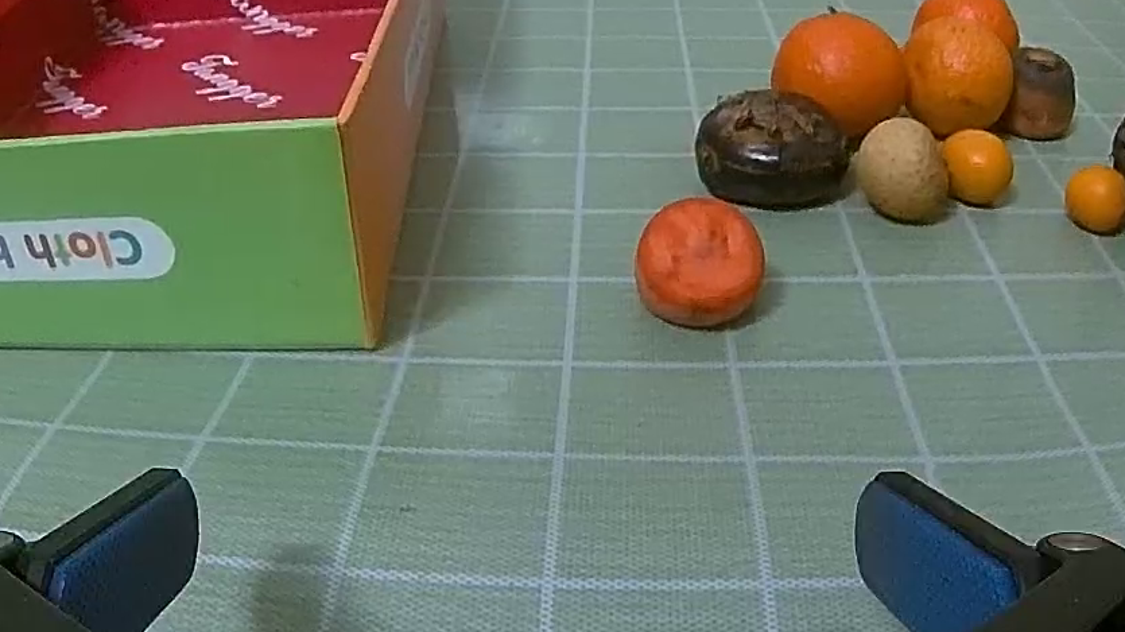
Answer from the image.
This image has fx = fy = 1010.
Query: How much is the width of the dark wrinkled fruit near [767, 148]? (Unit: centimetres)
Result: ~4.2 centimetres
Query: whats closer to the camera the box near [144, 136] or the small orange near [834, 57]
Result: the box
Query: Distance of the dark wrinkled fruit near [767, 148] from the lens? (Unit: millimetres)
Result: ~263 millimetres
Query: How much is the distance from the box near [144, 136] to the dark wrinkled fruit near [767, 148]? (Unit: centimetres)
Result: ~15.8 centimetres
